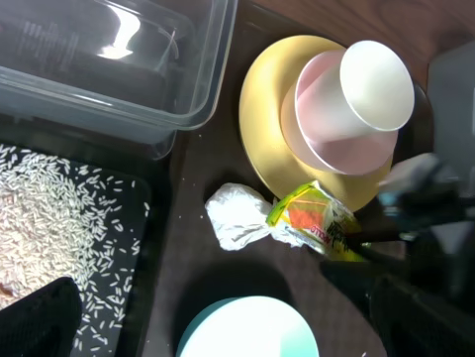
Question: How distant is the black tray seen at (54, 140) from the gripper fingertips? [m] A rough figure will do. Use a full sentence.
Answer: Measured at the fingertips, my distance to the black tray is 0.21 m.

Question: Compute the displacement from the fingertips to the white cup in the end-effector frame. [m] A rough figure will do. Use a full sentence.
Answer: The hand-frame displacement from the fingertips to the white cup is 0.10 m to the right, 0.01 m up and 0.18 m forward.

